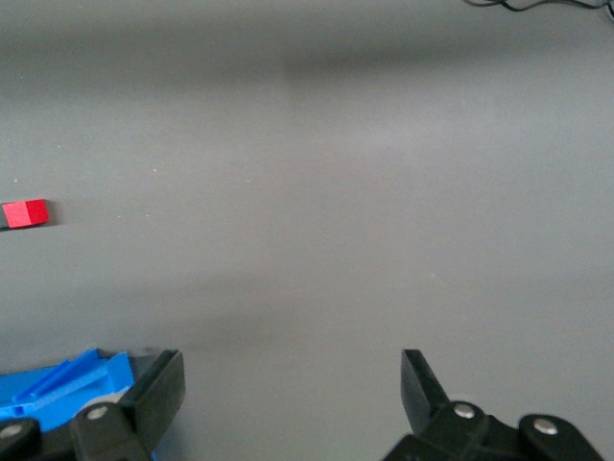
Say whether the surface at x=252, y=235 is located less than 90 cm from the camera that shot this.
Yes
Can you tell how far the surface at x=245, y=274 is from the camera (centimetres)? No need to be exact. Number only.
58
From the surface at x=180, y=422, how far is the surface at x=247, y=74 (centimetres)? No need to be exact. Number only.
57
